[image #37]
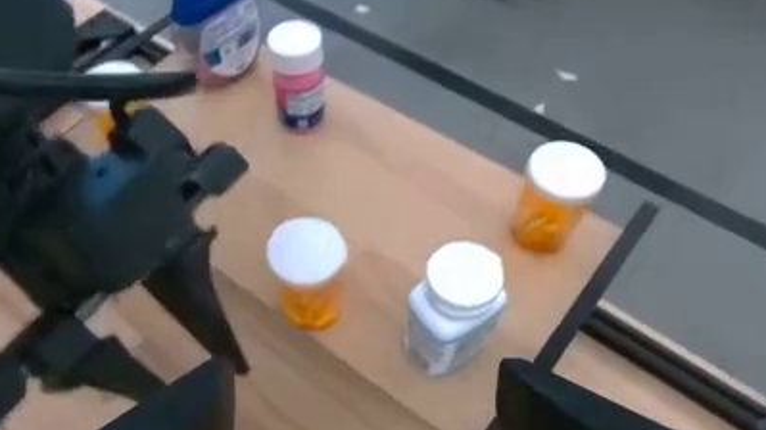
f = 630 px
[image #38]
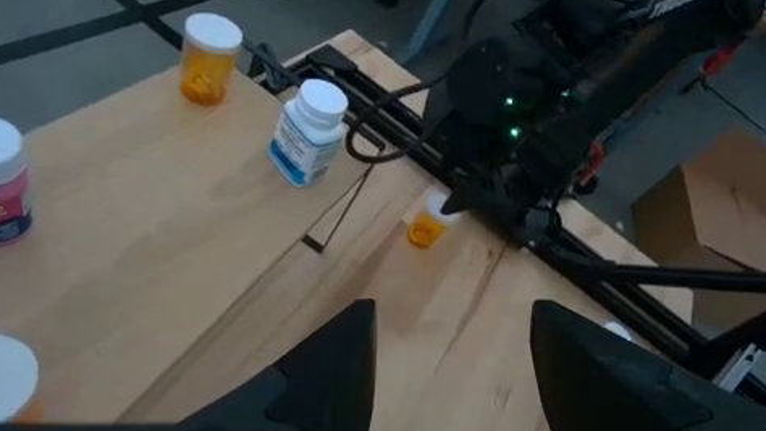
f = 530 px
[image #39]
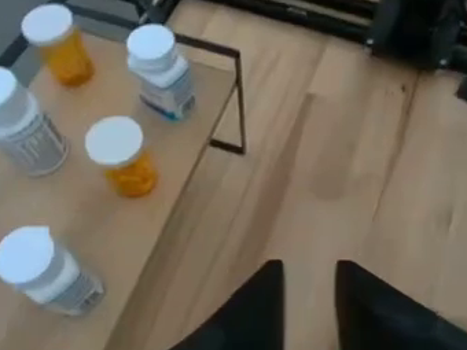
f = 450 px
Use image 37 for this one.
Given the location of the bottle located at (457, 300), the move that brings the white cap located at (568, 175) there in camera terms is 0.081m left, 0.072m down and 0.059m back.
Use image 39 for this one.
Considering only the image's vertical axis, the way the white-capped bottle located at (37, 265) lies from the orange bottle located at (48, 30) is down.
